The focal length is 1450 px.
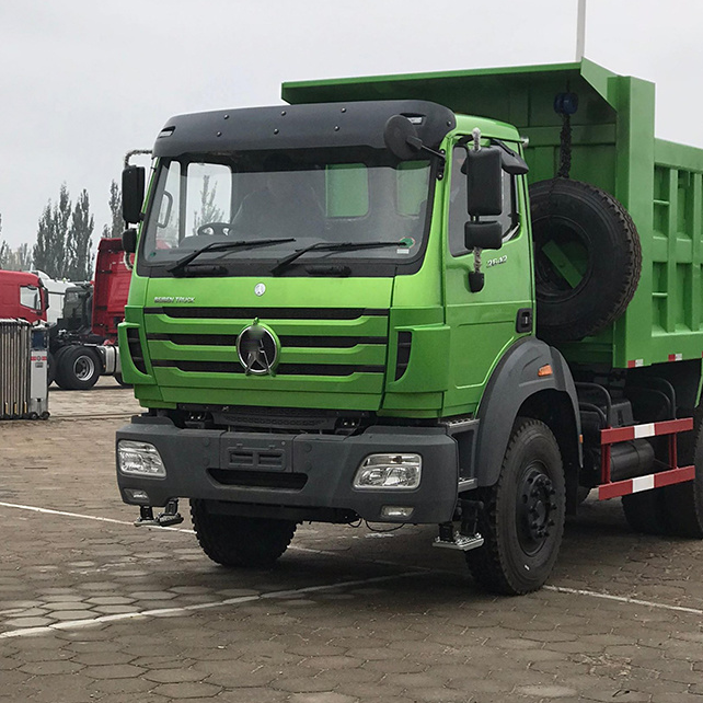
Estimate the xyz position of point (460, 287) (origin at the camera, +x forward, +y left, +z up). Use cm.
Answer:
(802, -60, 35)

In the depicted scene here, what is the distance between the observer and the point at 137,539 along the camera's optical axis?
425 inches

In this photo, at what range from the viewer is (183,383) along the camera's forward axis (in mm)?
8407

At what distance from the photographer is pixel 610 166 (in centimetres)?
996

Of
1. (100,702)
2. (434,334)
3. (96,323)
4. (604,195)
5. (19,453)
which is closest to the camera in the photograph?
(100,702)

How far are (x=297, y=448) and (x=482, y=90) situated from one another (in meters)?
3.31

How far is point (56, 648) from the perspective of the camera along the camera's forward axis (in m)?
7.23

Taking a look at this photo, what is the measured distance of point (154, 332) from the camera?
8451 millimetres

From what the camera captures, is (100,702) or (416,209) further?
(416,209)

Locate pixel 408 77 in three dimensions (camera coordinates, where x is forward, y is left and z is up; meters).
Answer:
(9.83, -0.39, 1.86)

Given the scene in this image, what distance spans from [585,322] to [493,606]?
216 cm

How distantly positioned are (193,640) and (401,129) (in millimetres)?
2919

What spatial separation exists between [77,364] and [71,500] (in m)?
18.9

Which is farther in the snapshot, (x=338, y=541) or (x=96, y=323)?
(x=96, y=323)

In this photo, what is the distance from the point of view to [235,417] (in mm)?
8369

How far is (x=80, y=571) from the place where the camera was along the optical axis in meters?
9.44

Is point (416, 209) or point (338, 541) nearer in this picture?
point (416, 209)

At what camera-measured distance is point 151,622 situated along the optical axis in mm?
7875

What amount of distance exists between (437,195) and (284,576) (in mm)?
2848

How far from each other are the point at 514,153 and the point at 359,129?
48.2 inches

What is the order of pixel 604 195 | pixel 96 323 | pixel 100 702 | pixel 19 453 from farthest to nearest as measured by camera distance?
pixel 96 323 → pixel 19 453 → pixel 604 195 → pixel 100 702

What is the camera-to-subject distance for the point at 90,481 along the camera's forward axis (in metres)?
14.7

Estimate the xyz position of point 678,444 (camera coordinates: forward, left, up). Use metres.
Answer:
(11.02, -2.48, -0.70)
